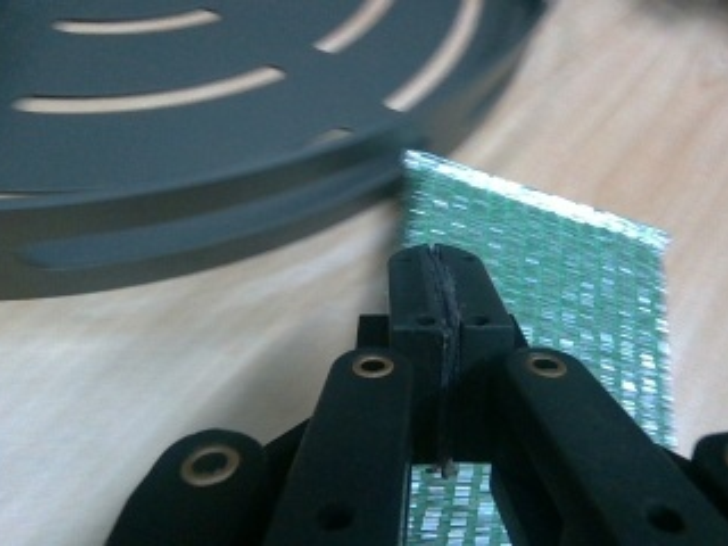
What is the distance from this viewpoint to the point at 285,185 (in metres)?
0.139

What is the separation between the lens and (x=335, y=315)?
146 millimetres

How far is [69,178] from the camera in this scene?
6.06 inches

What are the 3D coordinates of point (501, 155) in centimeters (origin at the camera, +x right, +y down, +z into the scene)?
(5.3, -4.5, 18.9)

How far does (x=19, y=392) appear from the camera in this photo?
12.4cm

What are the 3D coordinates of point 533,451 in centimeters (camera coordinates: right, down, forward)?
(2.2, 2.3, 6.2)

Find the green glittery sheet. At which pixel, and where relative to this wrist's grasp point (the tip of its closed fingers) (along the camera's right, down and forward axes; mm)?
(572, 283), offset (53, -4, 44)

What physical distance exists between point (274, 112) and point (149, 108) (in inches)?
1.66

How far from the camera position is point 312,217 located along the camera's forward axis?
0.154 meters

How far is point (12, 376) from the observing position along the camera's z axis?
0.411ft

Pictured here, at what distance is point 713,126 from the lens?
0.219 m

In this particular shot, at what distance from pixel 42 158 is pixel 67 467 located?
9.5 centimetres

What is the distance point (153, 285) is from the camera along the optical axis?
0.142m

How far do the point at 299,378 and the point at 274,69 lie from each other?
12.1 cm

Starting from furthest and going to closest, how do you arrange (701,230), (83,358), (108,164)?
(701,230), (108,164), (83,358)

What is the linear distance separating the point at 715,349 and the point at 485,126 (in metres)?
0.115

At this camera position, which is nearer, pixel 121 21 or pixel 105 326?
pixel 105 326

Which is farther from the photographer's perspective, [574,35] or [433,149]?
[574,35]
